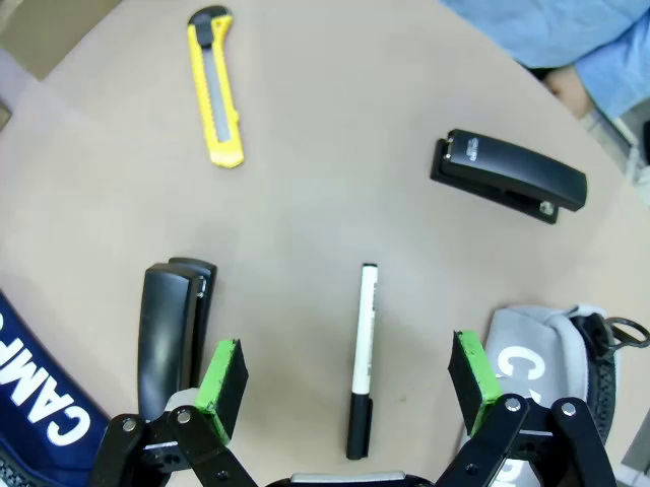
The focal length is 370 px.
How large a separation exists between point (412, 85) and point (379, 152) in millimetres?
69

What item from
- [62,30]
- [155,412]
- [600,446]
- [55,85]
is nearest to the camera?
[600,446]

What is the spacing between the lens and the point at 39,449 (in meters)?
0.16

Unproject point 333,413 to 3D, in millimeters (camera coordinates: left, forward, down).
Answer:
(-6, 241, 113)

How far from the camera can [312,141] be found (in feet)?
0.84

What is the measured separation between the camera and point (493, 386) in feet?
0.33

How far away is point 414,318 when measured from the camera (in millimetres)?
254

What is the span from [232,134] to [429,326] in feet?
0.64

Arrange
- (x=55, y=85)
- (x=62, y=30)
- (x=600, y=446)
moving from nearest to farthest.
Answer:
1. (x=600, y=446)
2. (x=62, y=30)
3. (x=55, y=85)

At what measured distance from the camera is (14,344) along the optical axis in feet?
0.65

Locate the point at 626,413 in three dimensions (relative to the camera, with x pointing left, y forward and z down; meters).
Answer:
(-0.321, 0.272, 0.173)

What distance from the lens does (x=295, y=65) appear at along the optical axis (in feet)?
0.86

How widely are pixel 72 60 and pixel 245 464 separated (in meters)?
0.36

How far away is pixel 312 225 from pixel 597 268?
0.871 ft

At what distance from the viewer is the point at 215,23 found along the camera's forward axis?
247 mm

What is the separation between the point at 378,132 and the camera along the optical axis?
0.26 metres

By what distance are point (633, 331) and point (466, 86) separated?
0.29 m

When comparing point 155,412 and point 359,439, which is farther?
point 359,439

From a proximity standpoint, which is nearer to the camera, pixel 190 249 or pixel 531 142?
pixel 190 249

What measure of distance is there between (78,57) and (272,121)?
0.19 m

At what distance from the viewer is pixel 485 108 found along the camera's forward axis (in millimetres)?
278

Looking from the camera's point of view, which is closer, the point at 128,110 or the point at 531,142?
the point at 128,110

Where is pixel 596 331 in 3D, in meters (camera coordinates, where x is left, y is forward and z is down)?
(-0.172, 0.186, 0.051)
